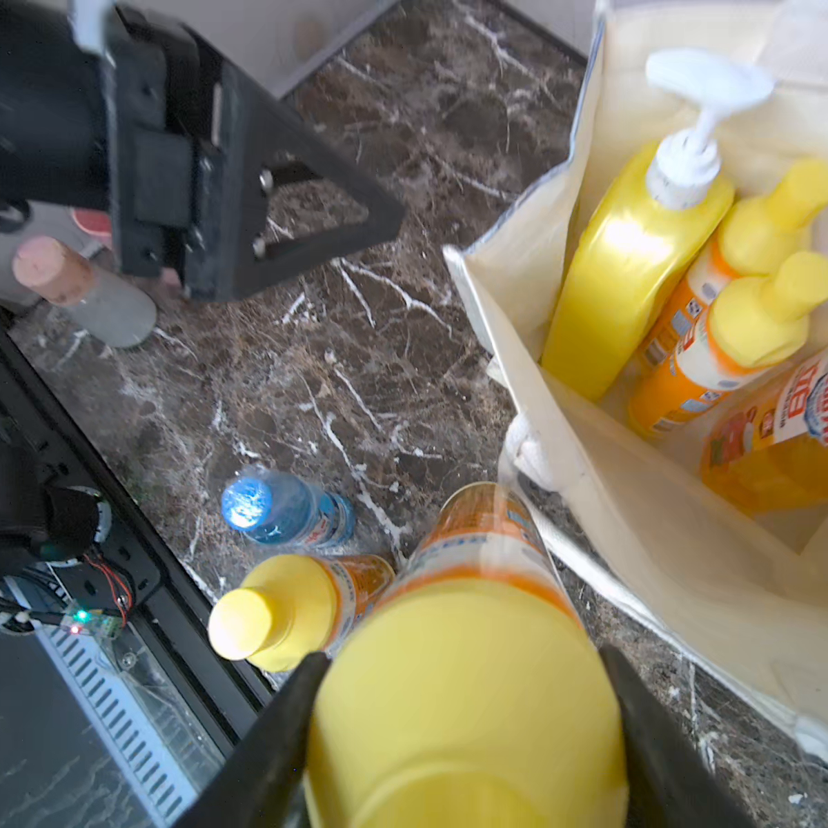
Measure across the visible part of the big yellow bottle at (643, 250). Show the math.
Real span ≈ 25.7 cm
Endpoints: (588, 397), (718, 56)
Span in pixels = √((718 - 588)² + (397 - 56)²) = 365 px
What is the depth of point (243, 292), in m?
0.165
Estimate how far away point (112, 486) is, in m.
0.467
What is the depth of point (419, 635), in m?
0.074
